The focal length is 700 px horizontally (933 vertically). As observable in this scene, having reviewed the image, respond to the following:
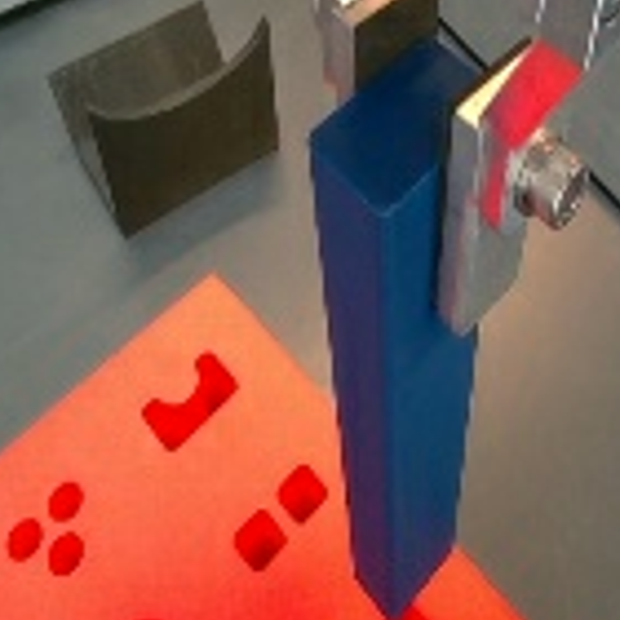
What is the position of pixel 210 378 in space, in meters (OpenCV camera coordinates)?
(-0.050, 0.027, 0.359)

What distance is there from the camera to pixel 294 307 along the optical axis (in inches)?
17.05

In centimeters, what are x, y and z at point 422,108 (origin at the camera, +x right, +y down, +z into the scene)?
(2.1, -2.7, 12.7)

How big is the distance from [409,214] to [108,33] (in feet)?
1.731

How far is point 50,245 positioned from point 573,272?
1.113ft

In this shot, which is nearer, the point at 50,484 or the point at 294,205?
the point at 50,484

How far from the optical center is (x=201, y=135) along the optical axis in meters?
0.467

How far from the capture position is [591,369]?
395 mm

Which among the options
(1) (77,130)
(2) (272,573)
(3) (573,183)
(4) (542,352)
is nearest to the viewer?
(3) (573,183)

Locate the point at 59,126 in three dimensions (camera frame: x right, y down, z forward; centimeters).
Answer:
(-18.1, -10.0, 53.5)

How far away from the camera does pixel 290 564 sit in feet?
0.964

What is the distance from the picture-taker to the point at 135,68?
1.720 ft

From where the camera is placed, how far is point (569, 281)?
43.0 cm

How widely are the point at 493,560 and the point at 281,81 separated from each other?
327 mm

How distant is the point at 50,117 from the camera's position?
54.0cm

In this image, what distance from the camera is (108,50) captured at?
1.698 ft

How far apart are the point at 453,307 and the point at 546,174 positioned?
32 mm

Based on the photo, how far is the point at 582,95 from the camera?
0.483 meters

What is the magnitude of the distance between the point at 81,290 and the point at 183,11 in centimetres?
18.5

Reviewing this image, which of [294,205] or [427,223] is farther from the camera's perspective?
[294,205]

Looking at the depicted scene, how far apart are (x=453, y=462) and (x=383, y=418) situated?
50mm

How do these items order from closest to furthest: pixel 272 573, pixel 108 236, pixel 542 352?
pixel 272 573 → pixel 542 352 → pixel 108 236

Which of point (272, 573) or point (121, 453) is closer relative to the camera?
point (272, 573)
